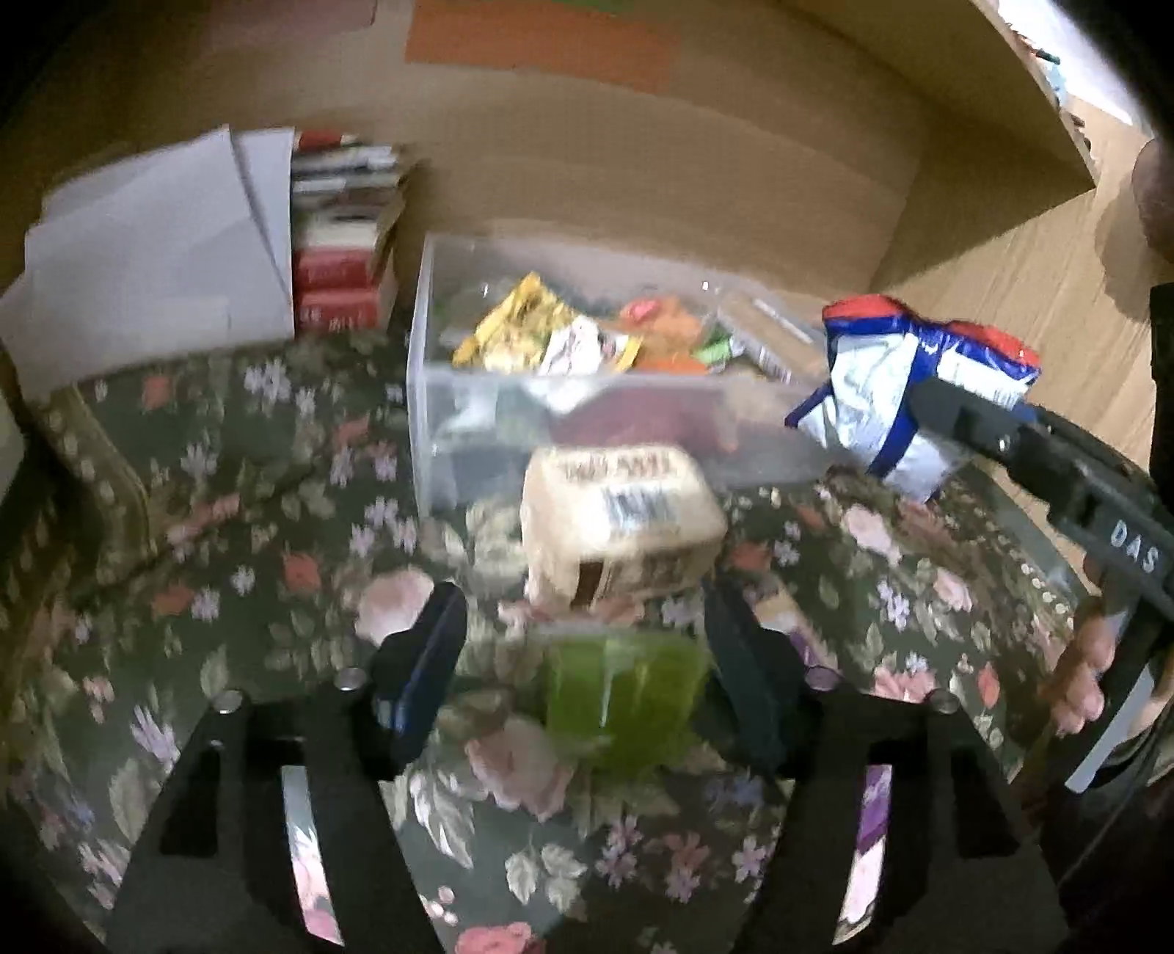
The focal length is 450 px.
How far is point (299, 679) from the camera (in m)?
0.116
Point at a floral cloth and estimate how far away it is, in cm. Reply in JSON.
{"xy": [527, 849], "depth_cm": 9.7}
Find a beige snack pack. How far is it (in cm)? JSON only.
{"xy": [613, 521], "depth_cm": 16.5}
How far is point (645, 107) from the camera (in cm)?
27.0
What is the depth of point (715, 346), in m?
0.262
